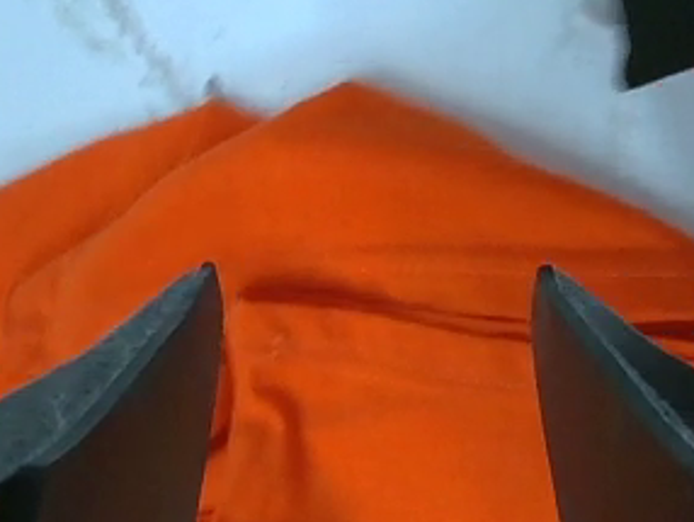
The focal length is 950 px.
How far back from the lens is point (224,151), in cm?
27.4 cm
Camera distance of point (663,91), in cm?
24.0 cm
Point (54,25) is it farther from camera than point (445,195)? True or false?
true
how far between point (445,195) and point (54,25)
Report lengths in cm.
18.1 cm
